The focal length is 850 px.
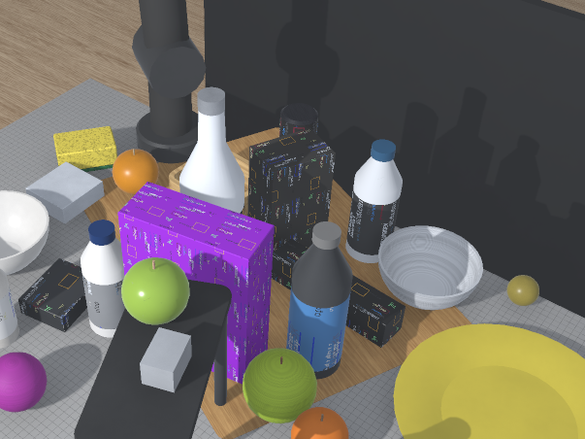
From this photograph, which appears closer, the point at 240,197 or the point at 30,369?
the point at 30,369

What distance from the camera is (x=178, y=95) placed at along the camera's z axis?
4.065ft

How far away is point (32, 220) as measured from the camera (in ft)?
3.787

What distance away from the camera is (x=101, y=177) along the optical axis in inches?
50.23

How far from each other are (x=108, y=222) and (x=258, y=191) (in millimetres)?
220

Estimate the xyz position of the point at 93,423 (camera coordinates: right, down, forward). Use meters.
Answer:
(-0.176, 0.181, 0.748)

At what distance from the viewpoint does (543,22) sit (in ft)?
4.232

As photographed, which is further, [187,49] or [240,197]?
[187,49]

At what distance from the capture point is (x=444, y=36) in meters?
1.401

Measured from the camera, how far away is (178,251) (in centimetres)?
90.4

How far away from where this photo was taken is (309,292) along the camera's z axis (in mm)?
921

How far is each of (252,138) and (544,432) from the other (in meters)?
0.642

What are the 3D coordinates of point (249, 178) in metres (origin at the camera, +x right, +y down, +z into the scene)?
(-0.056, -0.054, 1.119)

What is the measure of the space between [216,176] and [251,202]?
0.188 m

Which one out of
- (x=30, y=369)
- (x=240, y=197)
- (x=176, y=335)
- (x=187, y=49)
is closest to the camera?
(x=176, y=335)

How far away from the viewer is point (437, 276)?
3.771 ft

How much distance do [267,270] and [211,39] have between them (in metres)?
0.902
